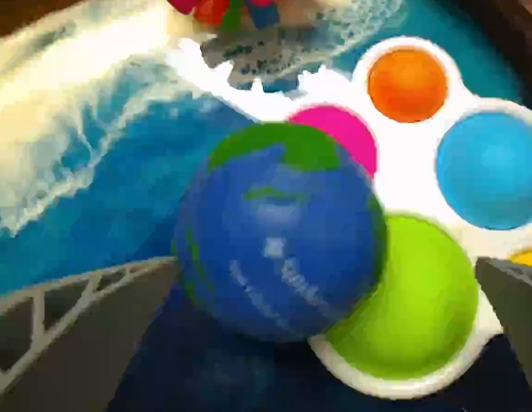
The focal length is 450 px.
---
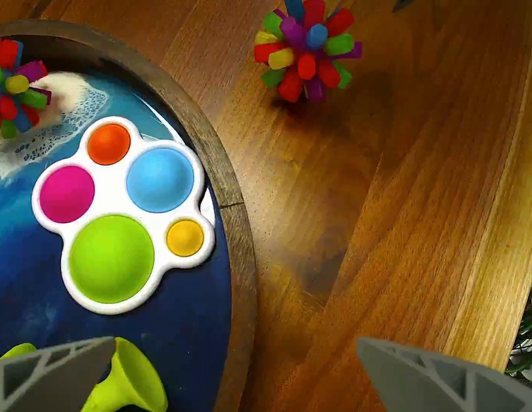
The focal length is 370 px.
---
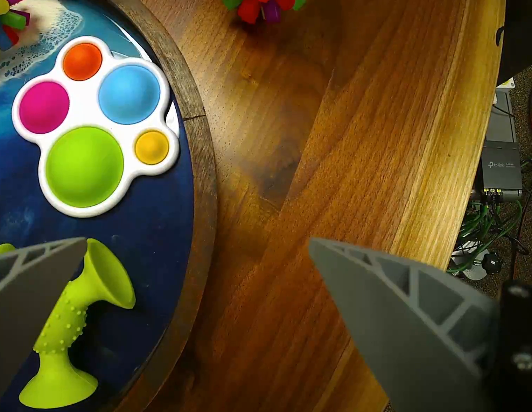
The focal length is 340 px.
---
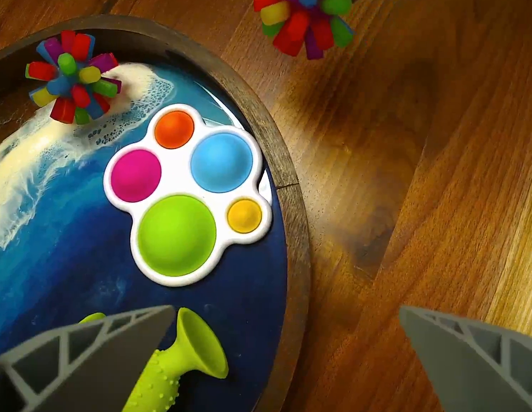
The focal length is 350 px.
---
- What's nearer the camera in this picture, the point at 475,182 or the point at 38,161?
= point at 475,182
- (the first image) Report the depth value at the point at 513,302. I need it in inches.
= 3.6
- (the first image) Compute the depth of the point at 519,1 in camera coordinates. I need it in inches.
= 5.8
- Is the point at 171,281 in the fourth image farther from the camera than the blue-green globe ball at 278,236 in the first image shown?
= yes
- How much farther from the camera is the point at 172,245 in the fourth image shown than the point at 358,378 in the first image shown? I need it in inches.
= 3.0
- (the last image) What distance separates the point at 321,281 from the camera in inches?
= 9.8
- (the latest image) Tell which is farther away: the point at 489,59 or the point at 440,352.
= point at 489,59
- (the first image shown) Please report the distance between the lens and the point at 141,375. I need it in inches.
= 7.3
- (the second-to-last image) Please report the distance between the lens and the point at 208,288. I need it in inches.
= 9.9
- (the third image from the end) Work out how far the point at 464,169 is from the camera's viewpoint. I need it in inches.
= 10.9
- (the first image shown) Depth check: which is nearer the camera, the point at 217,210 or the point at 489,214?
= point at 217,210
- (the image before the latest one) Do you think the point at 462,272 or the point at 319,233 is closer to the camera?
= point at 319,233
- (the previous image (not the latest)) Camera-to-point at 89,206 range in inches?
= 8.8
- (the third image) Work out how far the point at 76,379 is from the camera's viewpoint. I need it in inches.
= 7.7
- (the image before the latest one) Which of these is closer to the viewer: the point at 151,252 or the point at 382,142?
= point at 151,252
